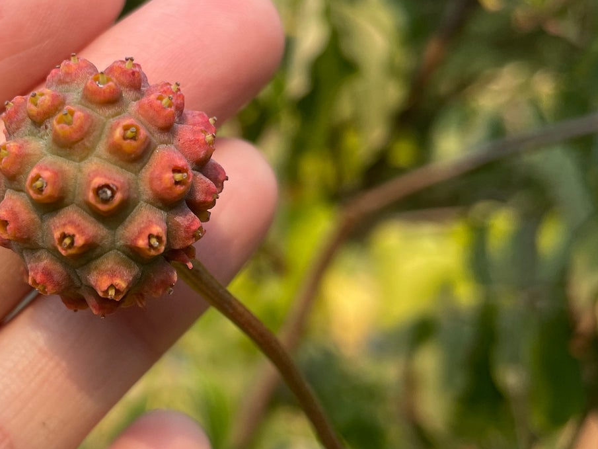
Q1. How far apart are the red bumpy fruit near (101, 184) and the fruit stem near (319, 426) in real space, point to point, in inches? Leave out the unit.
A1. 1.7

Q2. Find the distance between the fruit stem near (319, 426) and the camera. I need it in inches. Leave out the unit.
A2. 5.9

